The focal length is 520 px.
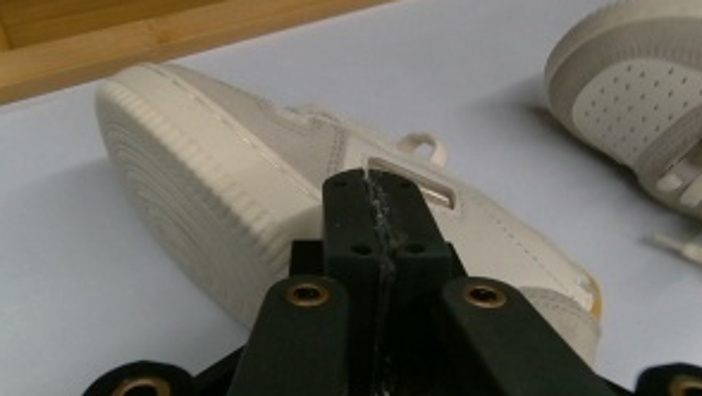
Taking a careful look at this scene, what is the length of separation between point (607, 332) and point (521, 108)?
4.44 inches

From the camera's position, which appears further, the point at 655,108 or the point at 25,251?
the point at 655,108

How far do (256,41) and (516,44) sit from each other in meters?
0.142

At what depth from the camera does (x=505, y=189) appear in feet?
0.746

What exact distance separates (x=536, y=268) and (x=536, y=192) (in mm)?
119

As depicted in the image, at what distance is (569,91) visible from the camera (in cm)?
21.9

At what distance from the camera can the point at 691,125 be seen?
200 mm

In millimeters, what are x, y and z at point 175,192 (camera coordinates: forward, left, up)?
(134, 46, 2)

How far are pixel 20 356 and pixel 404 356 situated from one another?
13.3cm

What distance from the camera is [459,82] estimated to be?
0.261 metres

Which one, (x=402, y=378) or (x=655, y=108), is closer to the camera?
(x=402, y=378)

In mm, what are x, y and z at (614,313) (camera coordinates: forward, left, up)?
(203, -100, -44)

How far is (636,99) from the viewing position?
20.7cm

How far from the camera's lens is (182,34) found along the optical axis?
233 millimetres

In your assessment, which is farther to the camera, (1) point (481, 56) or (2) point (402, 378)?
(1) point (481, 56)

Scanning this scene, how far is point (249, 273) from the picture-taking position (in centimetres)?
12.5

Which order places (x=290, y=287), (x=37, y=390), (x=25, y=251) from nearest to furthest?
(x=290, y=287), (x=37, y=390), (x=25, y=251)

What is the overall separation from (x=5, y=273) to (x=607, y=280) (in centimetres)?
22.2

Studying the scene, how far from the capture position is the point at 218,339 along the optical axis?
0.552ft

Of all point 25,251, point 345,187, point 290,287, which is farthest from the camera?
point 25,251

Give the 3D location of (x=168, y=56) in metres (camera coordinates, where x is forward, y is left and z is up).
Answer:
(0.232, 0.084, 0.065)

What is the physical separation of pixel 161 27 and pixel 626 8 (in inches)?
7.68

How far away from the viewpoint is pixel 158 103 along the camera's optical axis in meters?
0.127
